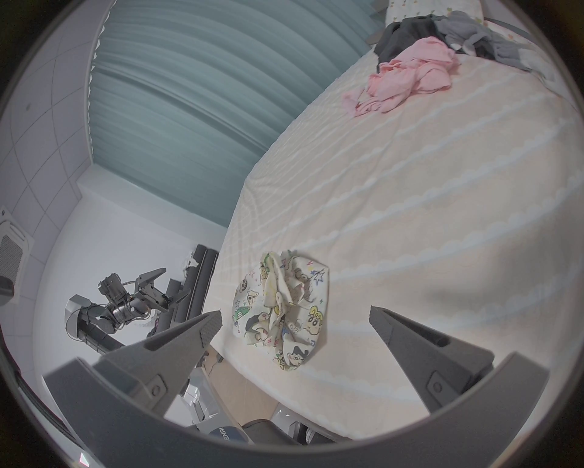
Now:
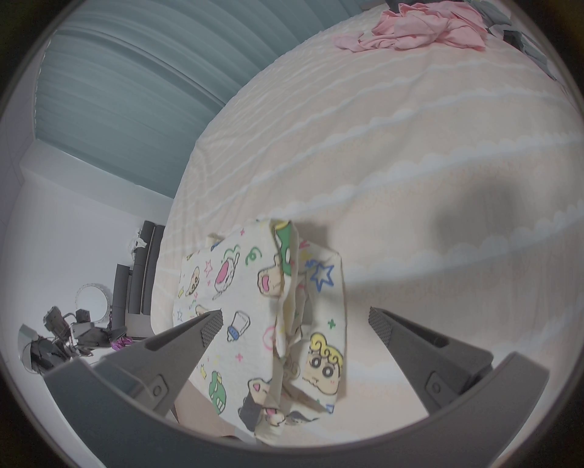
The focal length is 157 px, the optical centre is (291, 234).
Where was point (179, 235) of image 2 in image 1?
[236, 257]
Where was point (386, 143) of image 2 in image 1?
[356, 205]
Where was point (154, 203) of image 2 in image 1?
[207, 230]
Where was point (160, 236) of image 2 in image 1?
[212, 258]
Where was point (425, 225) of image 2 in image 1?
[366, 251]
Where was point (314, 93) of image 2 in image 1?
[327, 160]
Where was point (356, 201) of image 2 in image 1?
[337, 240]
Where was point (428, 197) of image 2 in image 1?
[369, 237]
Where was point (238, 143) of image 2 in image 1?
[280, 192]
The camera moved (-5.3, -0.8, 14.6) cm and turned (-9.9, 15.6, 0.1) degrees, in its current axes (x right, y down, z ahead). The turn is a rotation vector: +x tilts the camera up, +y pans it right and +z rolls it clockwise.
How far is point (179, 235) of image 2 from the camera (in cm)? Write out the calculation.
In image 1: (236, 257)
Lens distortion: too large to triangulate
Depth by eye ≈ 47.5 cm
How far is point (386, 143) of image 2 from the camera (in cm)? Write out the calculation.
In image 1: (356, 205)
Lens distortion: too large to triangulate
Depth by eye ≈ 12.9 cm
